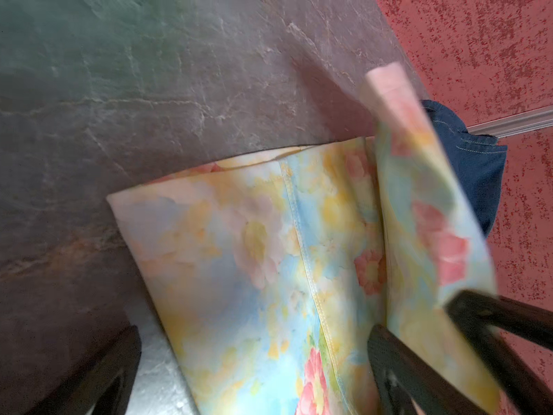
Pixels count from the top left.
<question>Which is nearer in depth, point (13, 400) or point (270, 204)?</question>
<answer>Point (13, 400)</answer>
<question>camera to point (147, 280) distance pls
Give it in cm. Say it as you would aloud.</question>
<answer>Ten centimetres</answer>
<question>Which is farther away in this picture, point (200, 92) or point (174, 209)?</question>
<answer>Point (200, 92)</answer>
